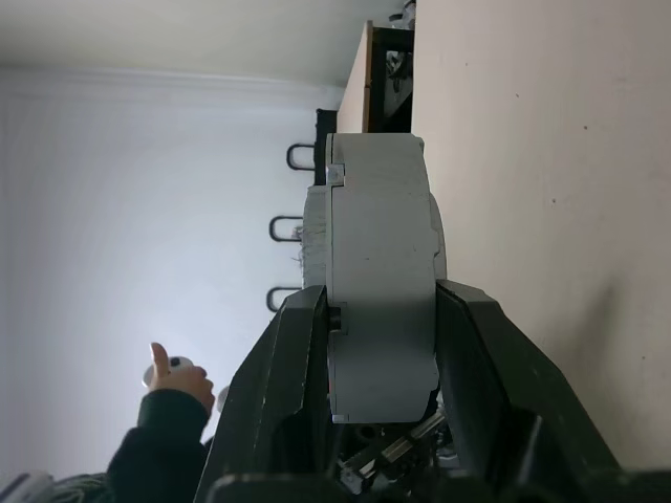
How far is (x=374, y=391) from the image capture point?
3.92 inches

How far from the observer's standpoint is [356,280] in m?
0.092

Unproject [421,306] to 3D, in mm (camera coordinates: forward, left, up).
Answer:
(90, -20, -12)

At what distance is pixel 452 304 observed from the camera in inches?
3.22

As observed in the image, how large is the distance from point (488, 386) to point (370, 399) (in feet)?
0.132

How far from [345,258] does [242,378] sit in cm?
3.8

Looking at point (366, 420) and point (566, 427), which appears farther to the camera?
point (366, 420)

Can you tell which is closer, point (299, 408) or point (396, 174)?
point (299, 408)

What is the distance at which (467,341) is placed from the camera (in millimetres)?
75

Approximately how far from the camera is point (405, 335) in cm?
9.3

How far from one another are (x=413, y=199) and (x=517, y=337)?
41 millimetres

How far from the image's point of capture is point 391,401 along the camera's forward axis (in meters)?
0.101

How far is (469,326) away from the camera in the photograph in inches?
2.93

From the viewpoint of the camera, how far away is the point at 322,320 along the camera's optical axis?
0.084 metres

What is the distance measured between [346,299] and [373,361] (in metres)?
0.017

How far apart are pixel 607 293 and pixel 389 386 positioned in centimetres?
13.3

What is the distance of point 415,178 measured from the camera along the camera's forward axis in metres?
0.102

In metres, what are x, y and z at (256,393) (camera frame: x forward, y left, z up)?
(0.063, 0.012, -0.022)

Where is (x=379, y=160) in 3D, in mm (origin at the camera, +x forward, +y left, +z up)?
(105, -12, 23)

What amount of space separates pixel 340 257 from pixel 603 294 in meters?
0.147

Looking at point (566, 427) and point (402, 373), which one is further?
point (402, 373)
